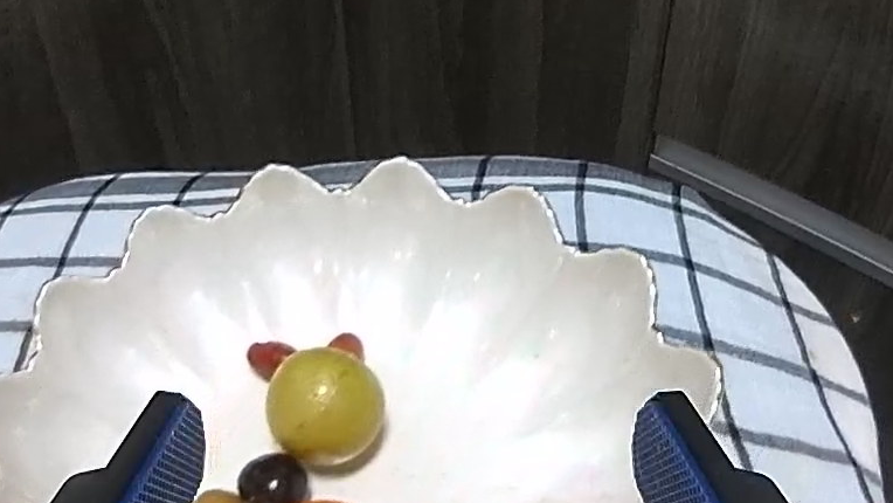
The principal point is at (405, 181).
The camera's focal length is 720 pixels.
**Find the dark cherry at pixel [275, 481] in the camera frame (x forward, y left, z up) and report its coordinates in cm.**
(25.9, 5.5, -10.7)

